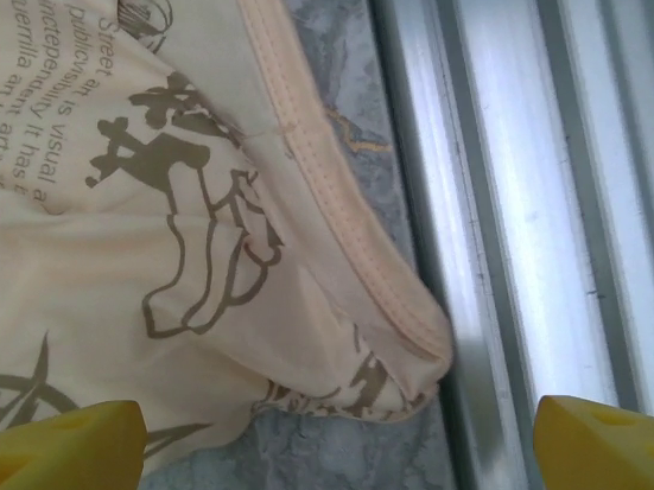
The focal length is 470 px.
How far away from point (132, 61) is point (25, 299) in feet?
0.238

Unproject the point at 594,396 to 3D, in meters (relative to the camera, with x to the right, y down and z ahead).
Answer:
(0.071, 0.040, 0.122)

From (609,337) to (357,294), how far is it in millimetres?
69

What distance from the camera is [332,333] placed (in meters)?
0.124

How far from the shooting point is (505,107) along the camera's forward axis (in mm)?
129

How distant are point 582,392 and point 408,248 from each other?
6.0 centimetres

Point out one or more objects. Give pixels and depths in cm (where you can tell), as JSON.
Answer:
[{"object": "metal rail", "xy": [514, 203], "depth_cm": 12.7}, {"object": "stitched band", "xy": [336, 215]}]

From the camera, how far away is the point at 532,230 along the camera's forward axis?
12.6 centimetres

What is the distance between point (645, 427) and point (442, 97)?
0.092 metres

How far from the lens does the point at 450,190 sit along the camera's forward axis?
128 millimetres

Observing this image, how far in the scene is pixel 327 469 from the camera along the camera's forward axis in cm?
12.3

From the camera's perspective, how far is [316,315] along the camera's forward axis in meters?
0.125

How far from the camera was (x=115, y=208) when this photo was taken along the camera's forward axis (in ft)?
0.418

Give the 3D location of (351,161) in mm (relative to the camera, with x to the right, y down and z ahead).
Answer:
(7, -23, 129)

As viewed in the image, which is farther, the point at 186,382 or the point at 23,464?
the point at 186,382

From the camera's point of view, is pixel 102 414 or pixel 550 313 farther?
pixel 550 313

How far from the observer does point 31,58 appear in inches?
5.21
